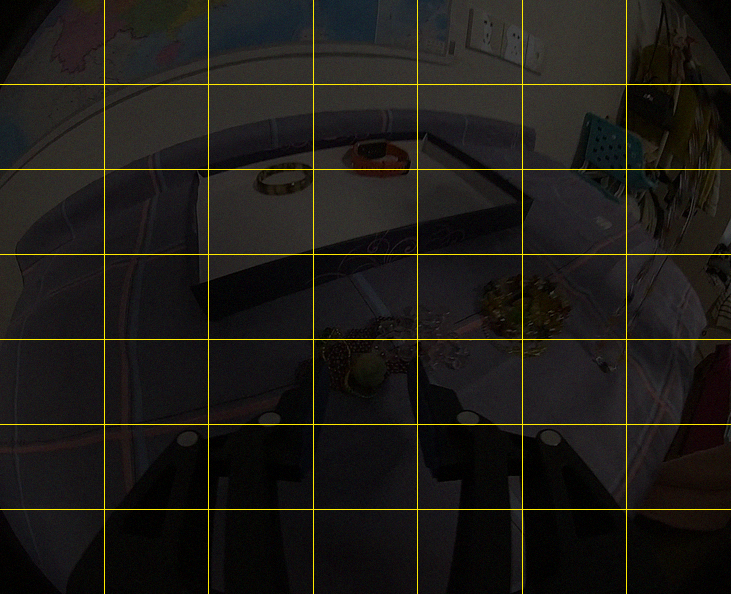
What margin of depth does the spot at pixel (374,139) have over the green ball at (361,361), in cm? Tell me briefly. 17 centimeters more distance.
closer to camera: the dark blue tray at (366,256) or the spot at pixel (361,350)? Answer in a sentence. The closer one is the spot at pixel (361,350).
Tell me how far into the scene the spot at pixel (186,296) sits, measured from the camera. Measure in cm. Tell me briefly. Estimated at 16 centimeters.
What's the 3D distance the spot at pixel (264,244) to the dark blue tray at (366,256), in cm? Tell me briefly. 8 centimeters or so.
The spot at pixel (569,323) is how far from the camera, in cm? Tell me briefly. 17 centimeters from the camera.
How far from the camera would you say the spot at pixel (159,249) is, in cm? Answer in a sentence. The camera is 19 centimeters from the spot at pixel (159,249).
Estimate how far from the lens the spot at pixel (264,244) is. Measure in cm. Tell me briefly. About 20 centimeters from the camera.
